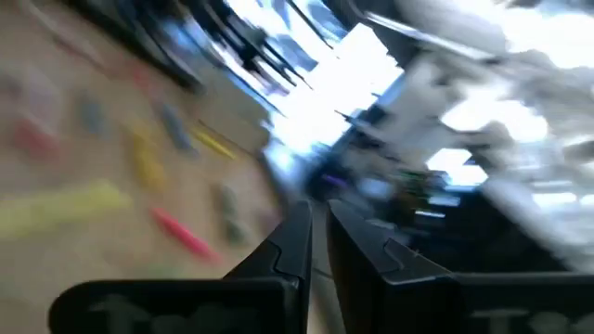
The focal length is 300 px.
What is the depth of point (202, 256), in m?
0.340
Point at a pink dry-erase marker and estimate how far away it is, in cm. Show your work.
Pixel: (197, 245)
Opposite edges: (151, 211), (217, 261)
Span in pixels = √((217 − 151)² + (261 − 211)²) = 83 px
Real span ≈ 9.3 cm
Distance = focal length × real span ÷ span in pixels = 300 × 9.3 ÷ 83 = 33.6 cm
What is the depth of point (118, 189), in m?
0.321
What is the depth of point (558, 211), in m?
3.260
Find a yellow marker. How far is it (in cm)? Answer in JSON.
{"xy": [32, 213], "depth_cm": 23.6}
